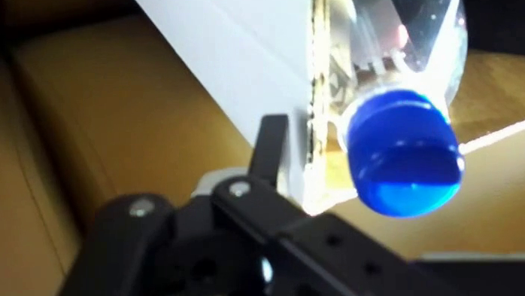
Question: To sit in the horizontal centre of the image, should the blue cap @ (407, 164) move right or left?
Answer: left

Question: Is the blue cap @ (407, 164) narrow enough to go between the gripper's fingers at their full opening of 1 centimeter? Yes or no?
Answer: no

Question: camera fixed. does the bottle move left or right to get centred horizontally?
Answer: left

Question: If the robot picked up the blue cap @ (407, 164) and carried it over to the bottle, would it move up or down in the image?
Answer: up

